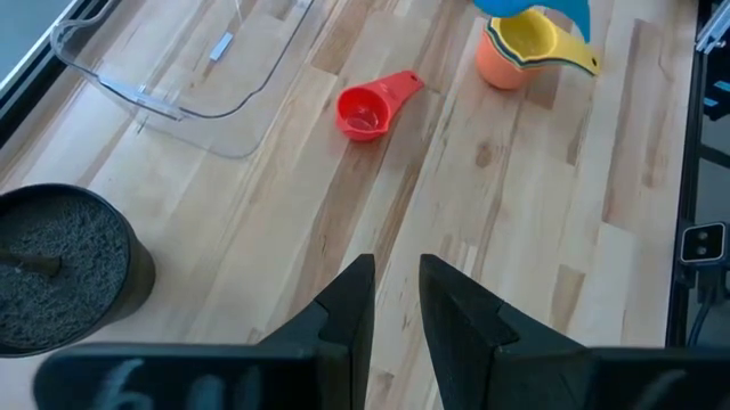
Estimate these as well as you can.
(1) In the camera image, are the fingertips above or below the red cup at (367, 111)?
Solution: below
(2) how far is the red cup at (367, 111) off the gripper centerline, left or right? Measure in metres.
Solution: left: 0.011 metres
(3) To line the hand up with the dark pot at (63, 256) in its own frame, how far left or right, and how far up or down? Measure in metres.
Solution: left: 0.238 metres, down: 0.072 metres
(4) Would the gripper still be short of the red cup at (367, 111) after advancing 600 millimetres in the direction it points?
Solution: no
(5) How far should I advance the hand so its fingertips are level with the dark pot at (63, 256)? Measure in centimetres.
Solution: 14.7 centimetres
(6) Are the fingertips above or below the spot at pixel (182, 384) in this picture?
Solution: above
